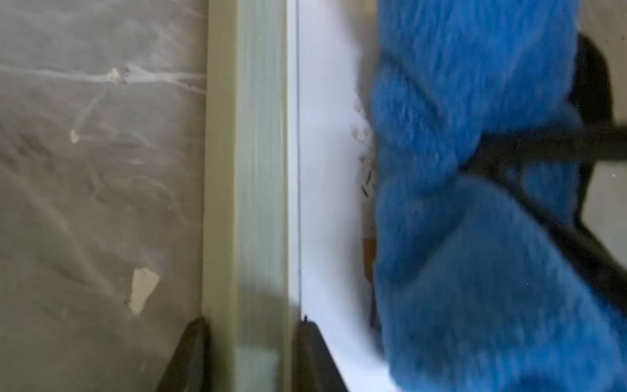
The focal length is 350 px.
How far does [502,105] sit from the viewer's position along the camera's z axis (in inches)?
4.47

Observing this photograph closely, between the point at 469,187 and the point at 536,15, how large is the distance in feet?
0.16

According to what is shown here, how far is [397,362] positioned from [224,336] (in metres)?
0.05

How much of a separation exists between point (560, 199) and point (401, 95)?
0.169 ft

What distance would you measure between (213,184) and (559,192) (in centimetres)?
9.9

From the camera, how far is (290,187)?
0.319 ft

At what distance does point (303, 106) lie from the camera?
4.30 inches

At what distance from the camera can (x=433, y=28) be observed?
0.336ft

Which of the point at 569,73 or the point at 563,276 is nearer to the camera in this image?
the point at 563,276

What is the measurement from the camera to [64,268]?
7.6 cm

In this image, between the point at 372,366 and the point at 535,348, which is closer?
the point at 535,348

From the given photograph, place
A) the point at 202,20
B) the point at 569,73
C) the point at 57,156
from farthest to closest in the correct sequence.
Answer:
the point at 569,73, the point at 202,20, the point at 57,156

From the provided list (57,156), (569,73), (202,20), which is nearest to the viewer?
(57,156)

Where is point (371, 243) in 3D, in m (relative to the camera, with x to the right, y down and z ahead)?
(0.018, 0.014, 0.127)

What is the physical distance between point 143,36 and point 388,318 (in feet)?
0.33

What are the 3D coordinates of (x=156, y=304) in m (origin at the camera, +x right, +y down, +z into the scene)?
(-0.042, 0.027, 0.090)

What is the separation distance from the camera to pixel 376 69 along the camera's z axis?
4.70 inches

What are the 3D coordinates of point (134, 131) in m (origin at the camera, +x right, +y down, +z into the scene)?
(-0.048, -0.016, 0.085)

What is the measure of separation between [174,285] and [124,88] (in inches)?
2.03

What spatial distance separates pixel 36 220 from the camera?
0.234ft

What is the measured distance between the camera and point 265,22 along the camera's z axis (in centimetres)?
9.3

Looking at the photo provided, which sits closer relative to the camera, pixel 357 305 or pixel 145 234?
pixel 145 234

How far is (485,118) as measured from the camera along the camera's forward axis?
0.372ft
